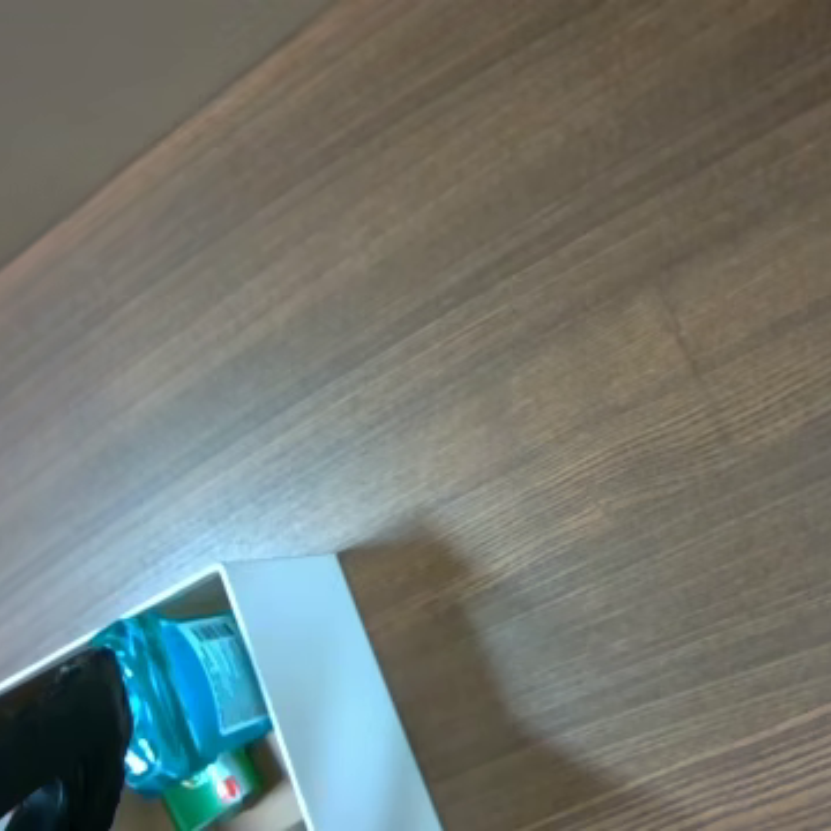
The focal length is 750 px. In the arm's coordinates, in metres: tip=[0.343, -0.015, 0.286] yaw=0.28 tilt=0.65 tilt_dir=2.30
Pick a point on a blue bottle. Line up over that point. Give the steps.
Blue bottle: pixel (197, 702)
Where the gripper would land: (691, 567)
Error right in the image ≈ -0.214 m
Error up in the image ≈ -0.061 m
Image right, in the arm's axes = (cos(yaw), sin(yaw)) = (cos(0.28), sin(0.28)) = (0.961, 0.276)
Image up, in the arm's axes = (-sin(yaw), cos(yaw)) = (-0.276, 0.961)
Move = error right × image right + error up × image up = -0.214 × (0.961, 0.276) + (-0.061) × (-0.276, 0.961) = (-0.189, -0.118) m
Target = tip + move = (0.343, -0.015) + (-0.189, -0.118) = (0.154, -0.133) m
Distance to move = √((-0.189)² + (-0.118)²) = 0.223 m
Lined up before moving (within 0.02 m)? 0.223 ≥ 0.02, so no
